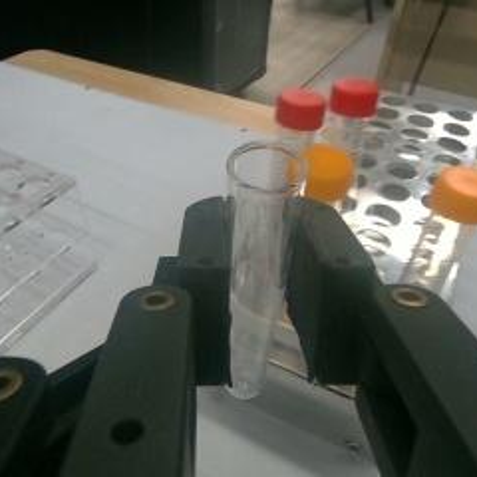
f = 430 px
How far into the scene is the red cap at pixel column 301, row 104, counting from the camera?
7.0 in
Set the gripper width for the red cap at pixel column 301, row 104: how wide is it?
0.8 in
